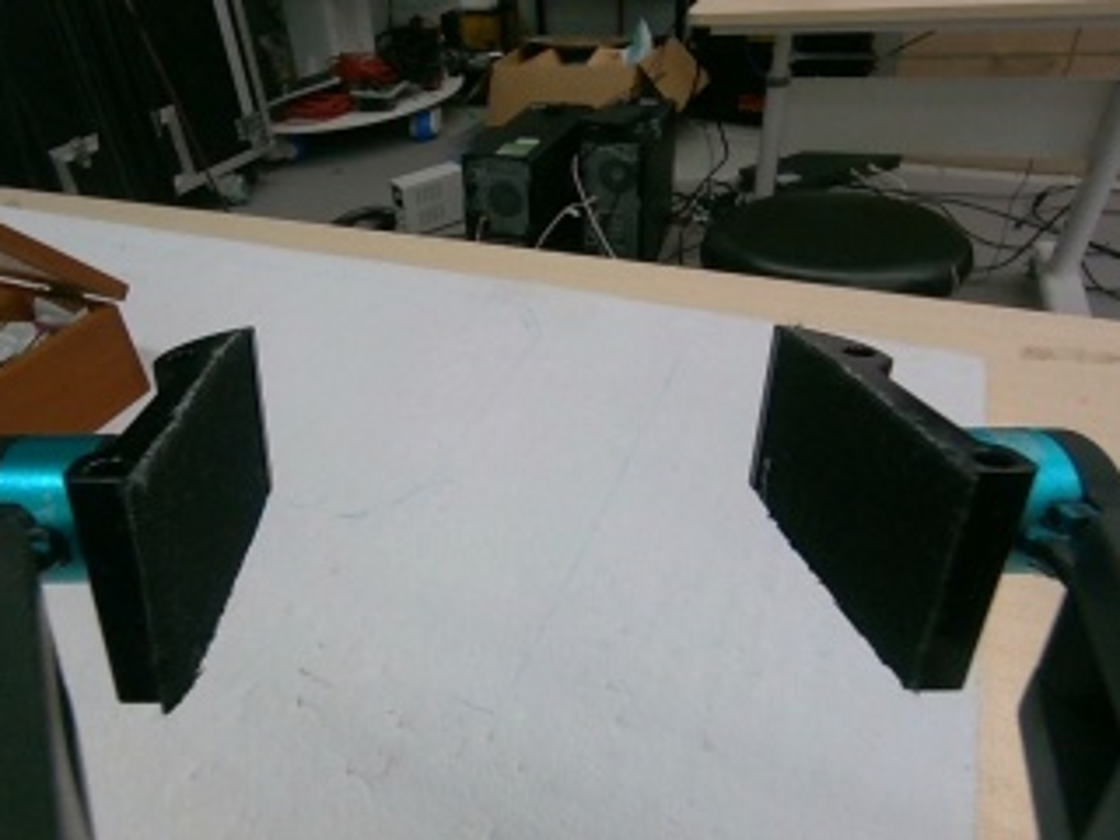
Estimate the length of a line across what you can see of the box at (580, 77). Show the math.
Physical size: about 71.1 cm
Edges: (492, 84), (698, 68)
Size in the image = sqrt((698 - 492)^2 + (84 - 68)^2) = 207 px
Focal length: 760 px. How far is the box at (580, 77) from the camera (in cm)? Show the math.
Depth = focal length * physical size / size in the image = 760 * 71.1 / 207 = 261.0 cm
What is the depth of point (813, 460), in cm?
9.8
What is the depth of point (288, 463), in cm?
33.1
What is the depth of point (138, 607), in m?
0.075
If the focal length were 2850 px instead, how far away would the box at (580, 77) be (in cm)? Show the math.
Depth = focal length * physical size / size in the image = 2850 * 71.1 / 207 = 978.9 cm
